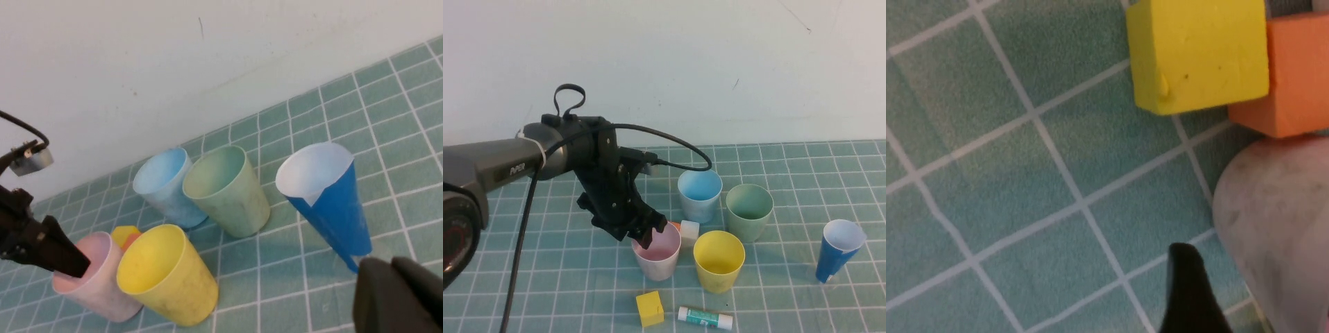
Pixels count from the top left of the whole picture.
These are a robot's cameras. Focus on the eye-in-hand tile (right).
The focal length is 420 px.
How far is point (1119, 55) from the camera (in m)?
0.159
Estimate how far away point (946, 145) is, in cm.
15.6
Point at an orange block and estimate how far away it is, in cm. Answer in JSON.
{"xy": [1295, 76], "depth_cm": 13.2}
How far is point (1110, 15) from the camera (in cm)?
15.6
